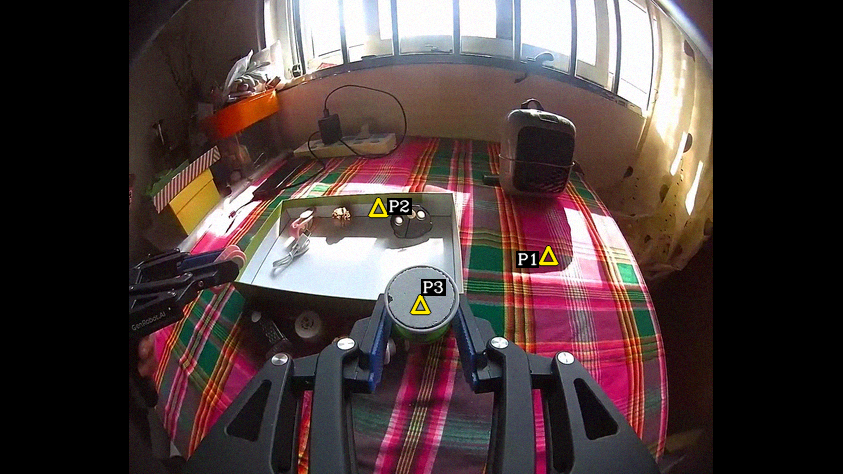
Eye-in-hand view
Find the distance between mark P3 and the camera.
9.8 centimeters
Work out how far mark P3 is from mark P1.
20.4 centimeters
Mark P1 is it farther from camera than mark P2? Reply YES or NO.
NO
